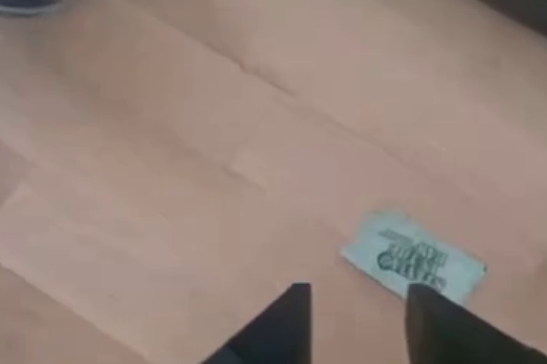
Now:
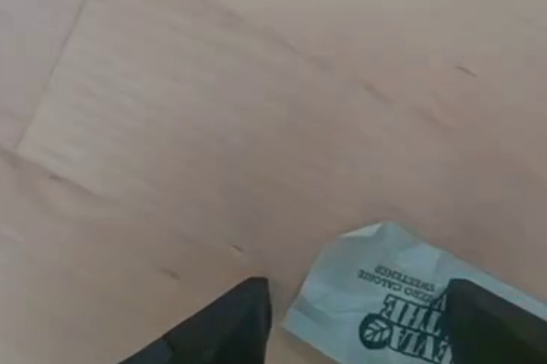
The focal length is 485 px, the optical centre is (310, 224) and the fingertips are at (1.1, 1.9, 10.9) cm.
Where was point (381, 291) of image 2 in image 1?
[388, 241]
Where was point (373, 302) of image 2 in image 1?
[383, 246]
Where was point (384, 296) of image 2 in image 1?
[389, 243]
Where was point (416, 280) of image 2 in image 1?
[405, 237]
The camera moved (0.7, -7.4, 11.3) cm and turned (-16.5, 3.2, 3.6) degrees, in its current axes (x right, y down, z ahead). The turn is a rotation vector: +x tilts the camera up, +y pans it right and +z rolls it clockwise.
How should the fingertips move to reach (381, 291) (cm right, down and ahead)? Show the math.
In image 1: (388, 241)
Lens distortion: small
Without the rotation = (388, 241) rotated by (16.5, -3.2, -3.6) degrees = (359, 95)
Disparity in y = 95 − 291 = -196 px
Pixels from centre = 95 − 224 = -129 px
Depth = (focal length × move down − pixels from centre × move ahead) ÷ disparity = (485 × (-7.4) − (-129) × 11.3) ÷ (-196) = (-3589 − (-1457.7)) ÷ (-196) = -2131.3 ÷ (-196) = 10.9 cm
Right of the camera = (x − centre x) × depth ÷ focal length = (381 − 310) × 10.9 ÷ 485 = 1.6 cm
Down from the camera = (y − centre y) × depth ÷ focal length = (291 − 224) × 10.9 ÷ 485 = 1.5 cm
Offset = (right, down, depth) − fingertips = (1.6, 1.5, 10.9) − (1.1, 1.9, 10.9) = (0.5, -0.4, 0.0) cm
Between the fingers? yes
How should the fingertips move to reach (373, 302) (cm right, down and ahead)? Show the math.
In image 1: (383, 246)
Lens distortion: small
Without the rotation = (383, 246) rotated by (16.5, -3.2, -3.6) degrees = (354, 100)
Disparity in y = 100 − 302 = -202 px
Pixels from centre = 100 − 224 = -124 px
Depth = (focal length × move down − pixels from centre × move ahead) ÷ disparity = (485 × (-7.4) − (-124) × 11.3) ÷ (-202) = (-3589 − (-1401.2)) ÷ (-202) = -2187.8 ÷ (-202) = 10.8 cm
Right of the camera = (x − centre x) × depth ÷ focal length = (373 − 310) × 10.8 ÷ 485 = 1.4 cm
Down from the camera = (y − centre y) × depth ÷ focal length = (302 − 224) × 10.8 ÷ 485 = 1.7 cm
Offset = (right, down, depth) − fingertips = (1.4, 1.7, 10.8) − (1.1, 1.9, 10.9) = (0.3, -0.2, -0.1) cm
Between the fingers? yes
